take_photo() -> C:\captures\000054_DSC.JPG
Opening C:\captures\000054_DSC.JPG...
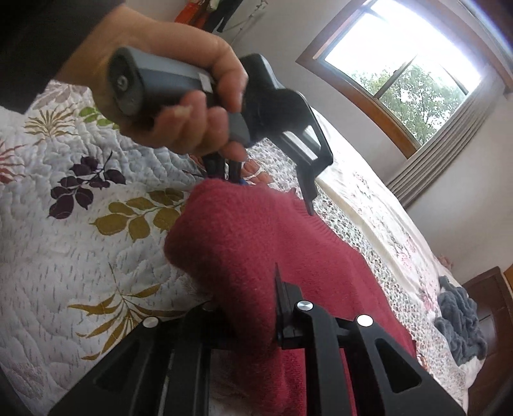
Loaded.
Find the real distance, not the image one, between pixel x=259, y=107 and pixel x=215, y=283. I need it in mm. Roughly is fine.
Roughly 140 millimeters

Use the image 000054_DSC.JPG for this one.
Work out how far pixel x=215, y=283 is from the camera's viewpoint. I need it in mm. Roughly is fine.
Roughly 70 millimeters

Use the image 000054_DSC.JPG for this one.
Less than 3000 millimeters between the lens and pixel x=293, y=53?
Yes

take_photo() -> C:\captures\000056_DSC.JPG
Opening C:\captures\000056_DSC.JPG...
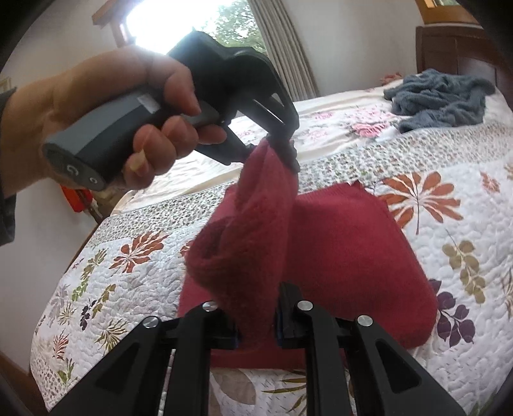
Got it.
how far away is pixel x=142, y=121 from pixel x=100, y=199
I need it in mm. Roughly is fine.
Roughly 2442 millimeters

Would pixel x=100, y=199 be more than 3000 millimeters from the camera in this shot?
No

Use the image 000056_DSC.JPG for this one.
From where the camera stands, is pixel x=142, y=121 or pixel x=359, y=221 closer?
Pixel x=142, y=121

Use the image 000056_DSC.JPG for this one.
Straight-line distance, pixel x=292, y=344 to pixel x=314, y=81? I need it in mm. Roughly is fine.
Roughly 1794 millimeters

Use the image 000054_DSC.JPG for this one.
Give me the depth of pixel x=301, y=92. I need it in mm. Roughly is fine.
Roughly 1609 millimeters

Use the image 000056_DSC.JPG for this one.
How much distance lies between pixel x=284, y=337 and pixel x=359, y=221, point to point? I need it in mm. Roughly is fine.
Roughly 217 millimeters

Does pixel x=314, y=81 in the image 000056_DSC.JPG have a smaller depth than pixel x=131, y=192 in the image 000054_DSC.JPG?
No

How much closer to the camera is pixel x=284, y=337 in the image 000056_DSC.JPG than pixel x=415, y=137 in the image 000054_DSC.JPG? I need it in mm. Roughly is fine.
1186 millimeters

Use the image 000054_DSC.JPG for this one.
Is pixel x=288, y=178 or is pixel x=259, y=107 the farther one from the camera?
Pixel x=288, y=178

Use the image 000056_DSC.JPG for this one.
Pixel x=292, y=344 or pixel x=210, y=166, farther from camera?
Pixel x=210, y=166

